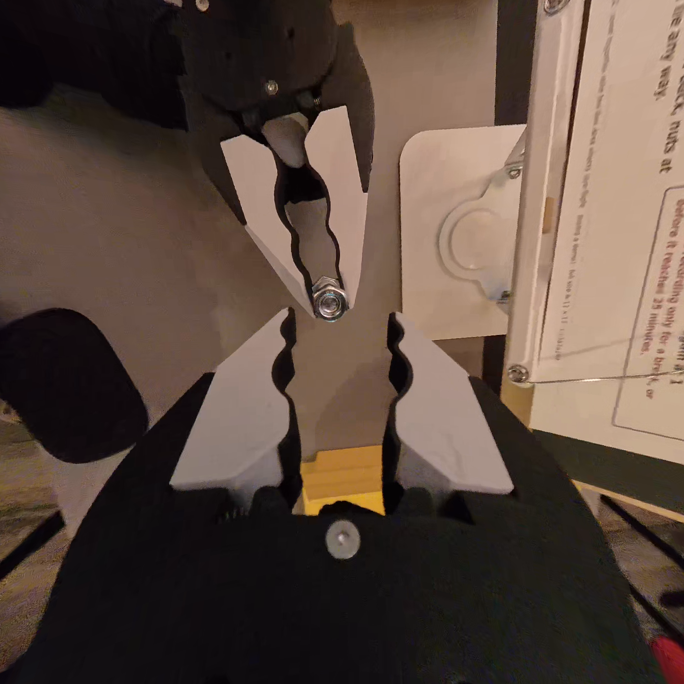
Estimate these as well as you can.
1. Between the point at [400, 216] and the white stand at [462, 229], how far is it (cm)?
7.1 cm
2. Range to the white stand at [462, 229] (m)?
0.320 m
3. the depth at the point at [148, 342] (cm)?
34.4 cm
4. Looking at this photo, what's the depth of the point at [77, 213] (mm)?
309 mm
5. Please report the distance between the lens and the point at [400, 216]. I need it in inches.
12.8 in
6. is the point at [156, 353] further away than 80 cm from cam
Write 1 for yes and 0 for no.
0
